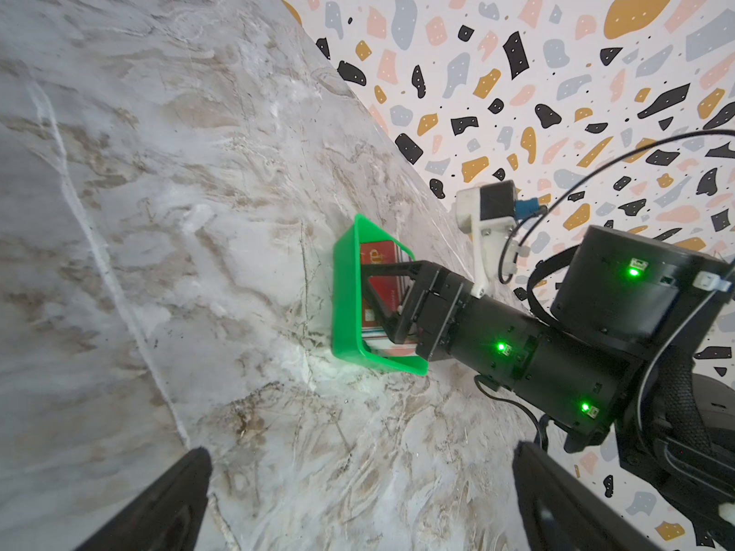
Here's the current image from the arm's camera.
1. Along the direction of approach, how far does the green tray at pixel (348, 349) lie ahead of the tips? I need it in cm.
13.7 centimeters
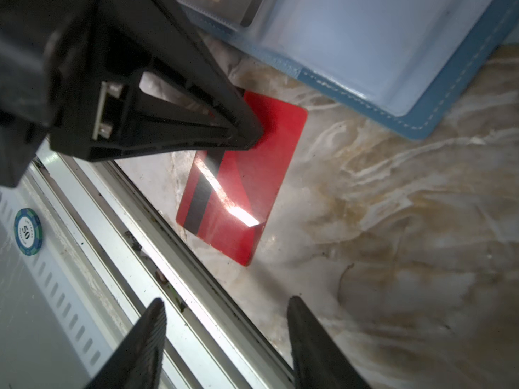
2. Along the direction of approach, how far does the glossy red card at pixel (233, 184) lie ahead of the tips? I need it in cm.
5.6 centimeters
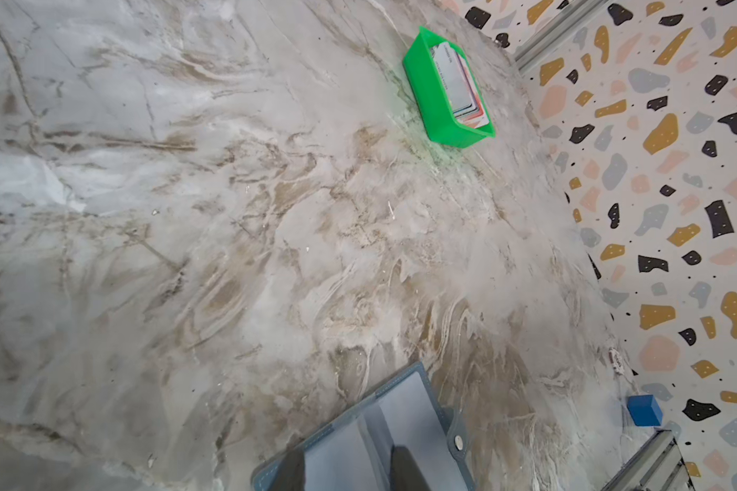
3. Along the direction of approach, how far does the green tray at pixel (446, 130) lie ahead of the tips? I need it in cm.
37.2 centimeters
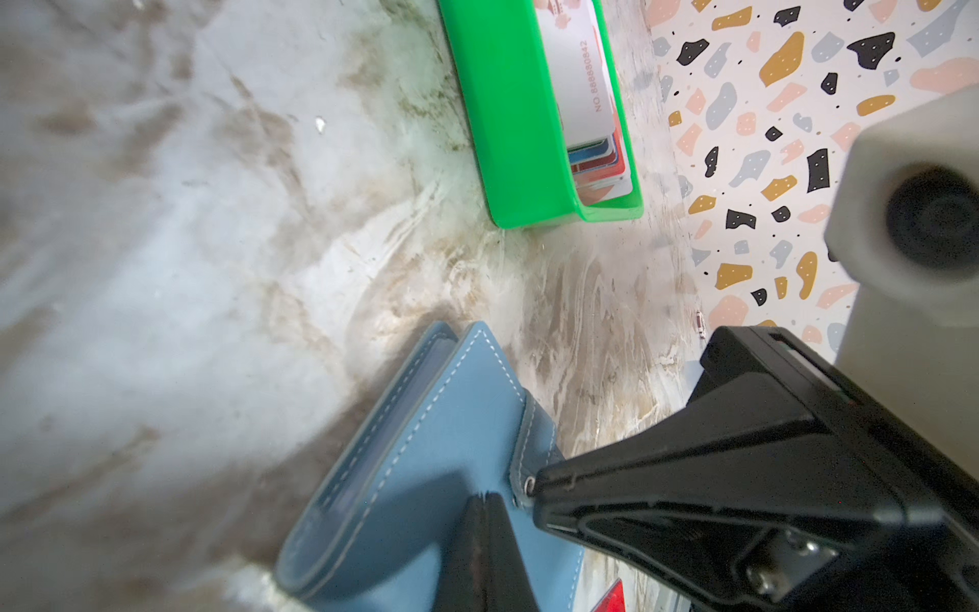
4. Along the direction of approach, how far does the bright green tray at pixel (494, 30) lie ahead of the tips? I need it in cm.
9.0 centimeters
